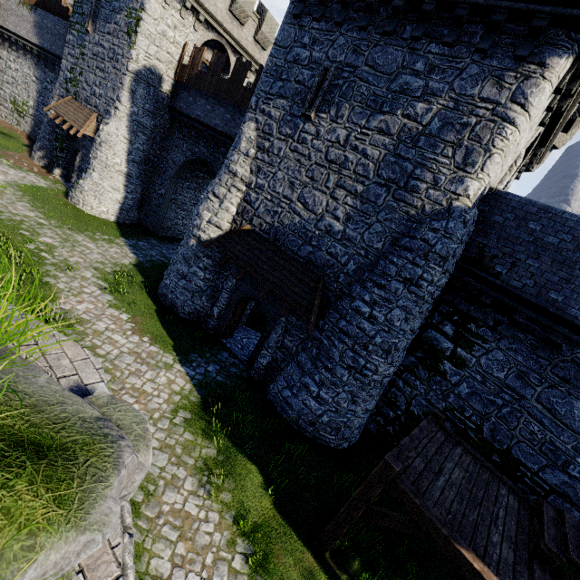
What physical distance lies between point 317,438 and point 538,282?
27.7 feet

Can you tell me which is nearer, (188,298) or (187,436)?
(187,436)

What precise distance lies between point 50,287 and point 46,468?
502 inches

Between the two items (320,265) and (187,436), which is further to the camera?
(320,265)

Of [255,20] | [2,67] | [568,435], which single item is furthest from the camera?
[2,67]

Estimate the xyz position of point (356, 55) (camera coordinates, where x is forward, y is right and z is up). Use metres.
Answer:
(9.97, 2.29, 8.05)

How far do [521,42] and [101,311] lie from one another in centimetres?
1599

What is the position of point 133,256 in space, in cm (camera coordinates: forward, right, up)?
(1686, -909, 192)

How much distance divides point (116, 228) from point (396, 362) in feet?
62.1

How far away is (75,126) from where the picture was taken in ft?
61.7

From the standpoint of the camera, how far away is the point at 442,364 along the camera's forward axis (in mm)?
10352

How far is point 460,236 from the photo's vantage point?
8555mm

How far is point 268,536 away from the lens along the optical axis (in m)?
6.74

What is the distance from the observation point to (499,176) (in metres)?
9.75

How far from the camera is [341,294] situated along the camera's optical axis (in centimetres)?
1049

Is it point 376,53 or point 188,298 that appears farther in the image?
point 188,298

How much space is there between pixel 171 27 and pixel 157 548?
2428cm

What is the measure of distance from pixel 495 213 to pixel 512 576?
897 cm

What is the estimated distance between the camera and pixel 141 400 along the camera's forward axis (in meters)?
8.91

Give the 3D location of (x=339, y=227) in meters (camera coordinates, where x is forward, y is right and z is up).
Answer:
(10.46, 1.78, 2.24)

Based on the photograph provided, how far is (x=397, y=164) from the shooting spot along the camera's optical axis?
9.37 meters

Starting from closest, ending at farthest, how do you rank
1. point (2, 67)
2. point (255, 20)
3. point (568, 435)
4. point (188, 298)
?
point (568, 435)
point (188, 298)
point (255, 20)
point (2, 67)

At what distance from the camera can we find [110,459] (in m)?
1.93
